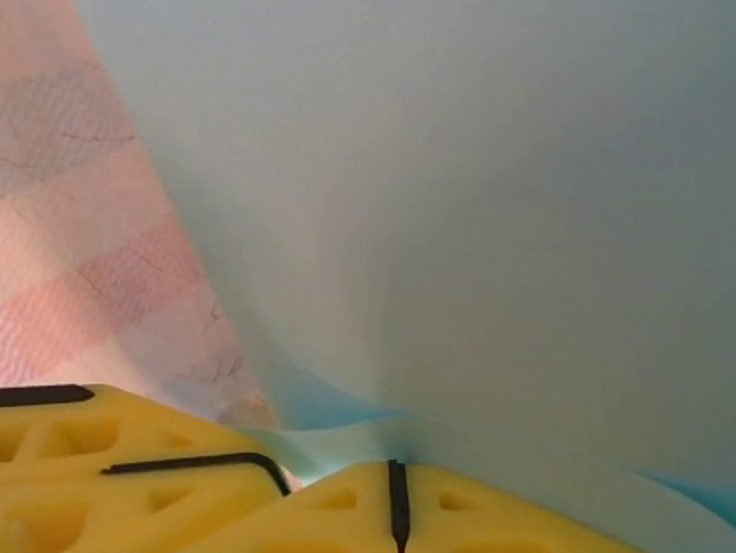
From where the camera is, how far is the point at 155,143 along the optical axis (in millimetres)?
97

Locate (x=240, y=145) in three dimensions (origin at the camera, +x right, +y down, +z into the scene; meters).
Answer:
(-0.015, -0.016, 0.082)

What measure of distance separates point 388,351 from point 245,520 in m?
0.02

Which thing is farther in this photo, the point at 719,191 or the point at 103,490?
the point at 103,490

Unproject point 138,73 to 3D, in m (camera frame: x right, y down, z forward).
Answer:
(-0.030, -0.027, 0.091)

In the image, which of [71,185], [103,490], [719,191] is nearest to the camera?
[719,191]

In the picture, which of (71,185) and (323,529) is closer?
(323,529)

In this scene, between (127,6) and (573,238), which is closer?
(573,238)

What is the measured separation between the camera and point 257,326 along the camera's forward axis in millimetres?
103

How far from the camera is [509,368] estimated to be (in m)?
0.07

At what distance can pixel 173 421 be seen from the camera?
0.11 m

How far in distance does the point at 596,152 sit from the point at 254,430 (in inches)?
2.99

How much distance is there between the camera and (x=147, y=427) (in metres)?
0.10

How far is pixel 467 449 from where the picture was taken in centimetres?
8.0

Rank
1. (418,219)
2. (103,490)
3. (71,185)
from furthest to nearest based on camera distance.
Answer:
(71,185) → (103,490) → (418,219)

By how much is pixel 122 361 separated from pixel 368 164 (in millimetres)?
121

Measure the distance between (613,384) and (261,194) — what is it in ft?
0.15

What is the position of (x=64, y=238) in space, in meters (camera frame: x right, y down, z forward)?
(-0.067, -0.009, 0.156)

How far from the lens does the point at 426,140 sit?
6.2cm

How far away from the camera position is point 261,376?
0.362ft

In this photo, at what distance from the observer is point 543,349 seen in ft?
0.21

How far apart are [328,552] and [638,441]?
3.2cm

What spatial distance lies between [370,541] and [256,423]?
0.195ft
